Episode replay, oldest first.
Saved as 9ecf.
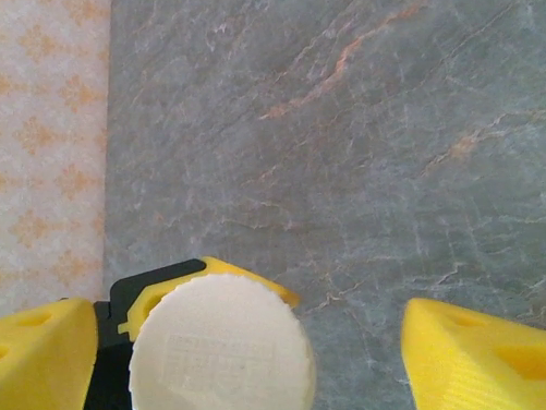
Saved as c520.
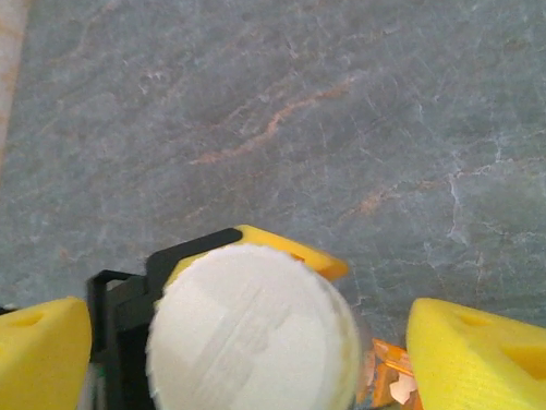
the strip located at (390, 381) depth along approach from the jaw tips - 0.128 m.
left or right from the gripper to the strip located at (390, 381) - Right.
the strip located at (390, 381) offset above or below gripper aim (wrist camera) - Down by 0.195 m.
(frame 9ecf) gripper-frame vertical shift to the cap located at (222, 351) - Down by 0.007 m.
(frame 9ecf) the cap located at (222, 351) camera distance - 0.094 m.
